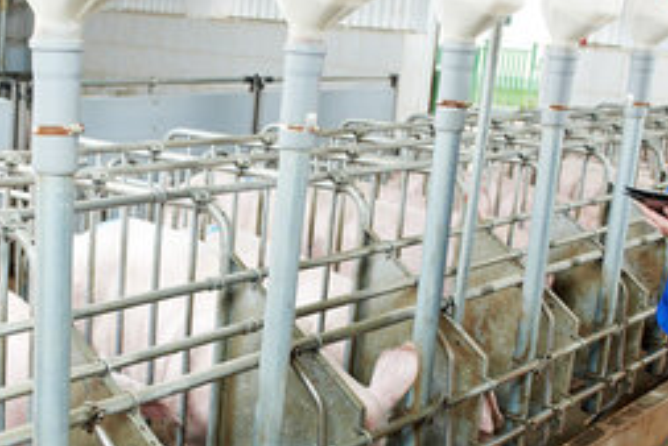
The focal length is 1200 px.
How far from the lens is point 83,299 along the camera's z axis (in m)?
4.58

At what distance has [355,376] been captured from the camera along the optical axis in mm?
4511

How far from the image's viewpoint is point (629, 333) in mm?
6413

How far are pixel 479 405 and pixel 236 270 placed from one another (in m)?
1.05

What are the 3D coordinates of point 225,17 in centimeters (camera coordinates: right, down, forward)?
(-122, -230, 1358)

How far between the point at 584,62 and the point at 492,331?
272 inches

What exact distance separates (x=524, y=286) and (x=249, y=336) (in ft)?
3.86

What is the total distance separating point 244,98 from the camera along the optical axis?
10148 millimetres

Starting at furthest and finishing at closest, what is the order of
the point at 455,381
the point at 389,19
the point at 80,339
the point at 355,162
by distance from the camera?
the point at 389,19, the point at 355,162, the point at 455,381, the point at 80,339

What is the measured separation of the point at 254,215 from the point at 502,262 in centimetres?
172

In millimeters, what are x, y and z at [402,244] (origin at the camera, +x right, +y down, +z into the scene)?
(250, 81, 4514)

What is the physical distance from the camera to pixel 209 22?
13.5 meters

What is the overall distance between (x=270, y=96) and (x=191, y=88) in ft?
7.78

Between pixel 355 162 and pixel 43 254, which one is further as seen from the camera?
pixel 355 162

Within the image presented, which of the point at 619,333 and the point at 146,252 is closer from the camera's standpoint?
the point at 146,252

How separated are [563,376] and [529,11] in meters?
11.3

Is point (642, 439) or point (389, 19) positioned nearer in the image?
point (642, 439)

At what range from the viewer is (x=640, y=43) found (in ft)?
16.8

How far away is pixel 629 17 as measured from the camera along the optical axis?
4.99 metres

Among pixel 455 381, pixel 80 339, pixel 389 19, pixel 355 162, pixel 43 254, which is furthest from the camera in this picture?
pixel 389 19

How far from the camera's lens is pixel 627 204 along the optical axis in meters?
5.45

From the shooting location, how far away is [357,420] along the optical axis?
3.66 meters

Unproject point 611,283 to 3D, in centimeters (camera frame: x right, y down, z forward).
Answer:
(121, 27, 545)
